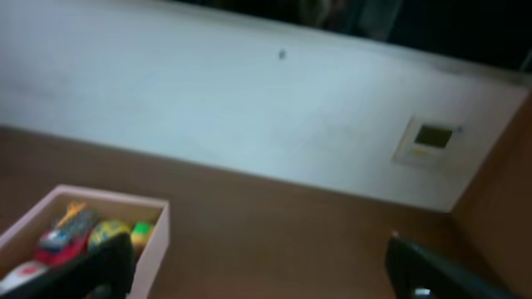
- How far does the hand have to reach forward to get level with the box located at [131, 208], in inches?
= 12
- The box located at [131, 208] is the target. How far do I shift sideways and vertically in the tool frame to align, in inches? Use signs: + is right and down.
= -9, 9
